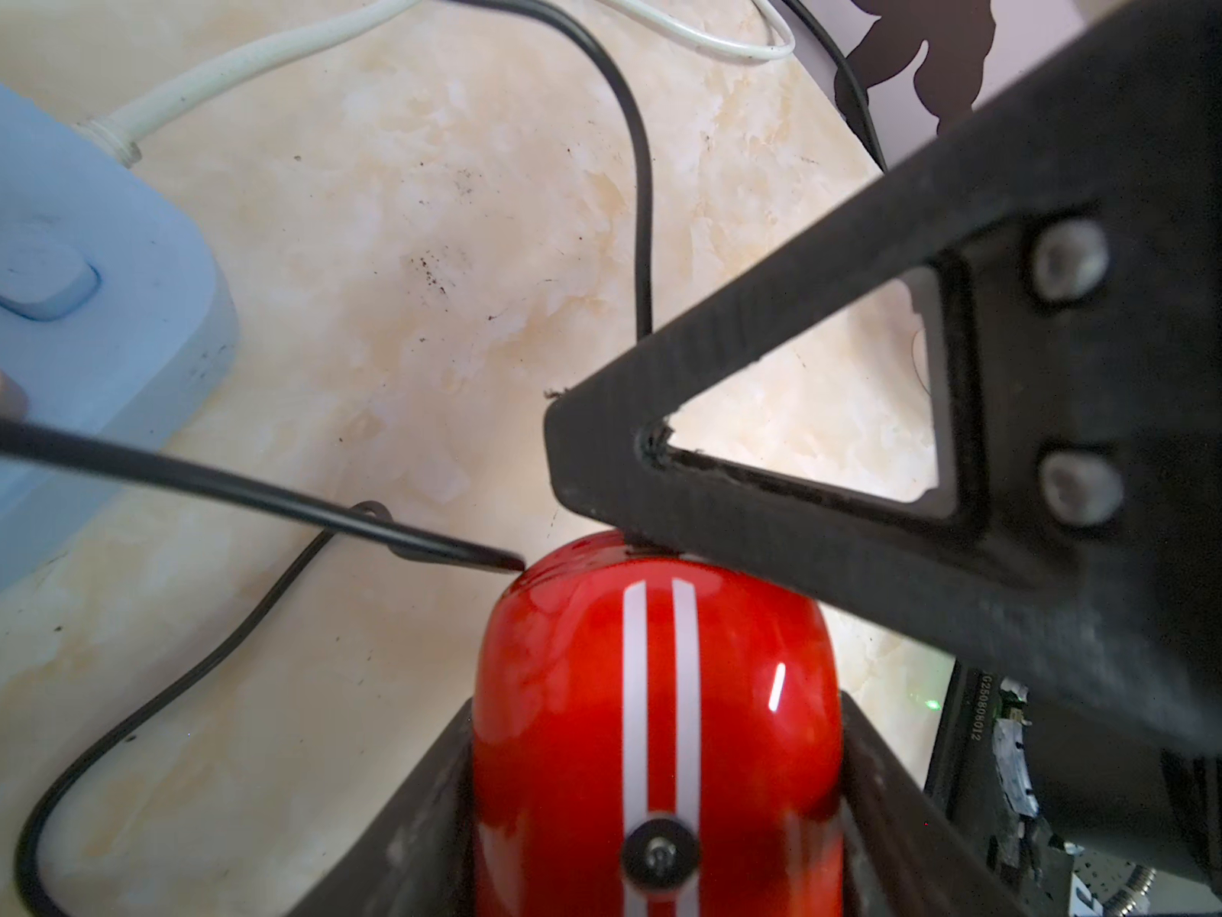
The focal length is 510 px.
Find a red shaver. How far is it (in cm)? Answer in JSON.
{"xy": [655, 697], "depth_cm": 6.5}
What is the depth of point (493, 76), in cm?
21.0
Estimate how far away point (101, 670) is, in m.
0.11
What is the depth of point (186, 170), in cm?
14.8
